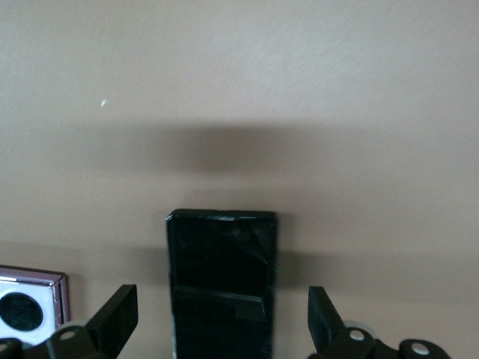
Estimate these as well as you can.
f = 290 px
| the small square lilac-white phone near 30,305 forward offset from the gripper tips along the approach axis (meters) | 0.034 |
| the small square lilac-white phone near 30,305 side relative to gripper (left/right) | left |
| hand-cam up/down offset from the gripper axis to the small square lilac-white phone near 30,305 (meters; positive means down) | 0.026 |
